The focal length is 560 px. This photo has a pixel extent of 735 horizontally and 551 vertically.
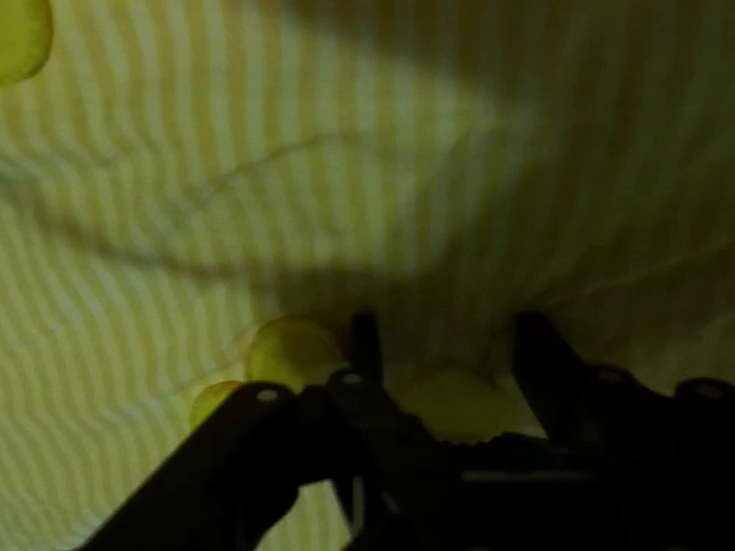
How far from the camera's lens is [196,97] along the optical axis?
0.420 ft

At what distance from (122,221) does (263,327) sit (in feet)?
0.160

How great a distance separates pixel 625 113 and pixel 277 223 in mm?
84

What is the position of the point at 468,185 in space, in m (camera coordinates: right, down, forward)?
(0.024, -0.021, 0.133)

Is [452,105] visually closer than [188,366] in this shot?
Yes

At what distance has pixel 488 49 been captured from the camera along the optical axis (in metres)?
0.115

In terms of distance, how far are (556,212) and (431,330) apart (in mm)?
47

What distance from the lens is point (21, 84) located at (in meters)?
0.129

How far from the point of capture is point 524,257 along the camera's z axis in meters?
0.143

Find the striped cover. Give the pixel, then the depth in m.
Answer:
(10, 321), 0.175 m

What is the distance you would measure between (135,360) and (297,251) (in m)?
0.070

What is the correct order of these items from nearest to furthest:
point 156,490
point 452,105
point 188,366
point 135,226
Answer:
point 156,490
point 452,105
point 135,226
point 188,366

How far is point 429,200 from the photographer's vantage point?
13.7 centimetres

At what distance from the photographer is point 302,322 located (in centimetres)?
16.0

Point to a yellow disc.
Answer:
(458, 406)

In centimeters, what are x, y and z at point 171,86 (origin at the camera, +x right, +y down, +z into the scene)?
(-4.5, -4.3, 12.7)

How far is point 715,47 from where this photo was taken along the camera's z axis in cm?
10.9

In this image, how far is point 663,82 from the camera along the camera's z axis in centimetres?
11.4

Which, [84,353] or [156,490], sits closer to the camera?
[156,490]
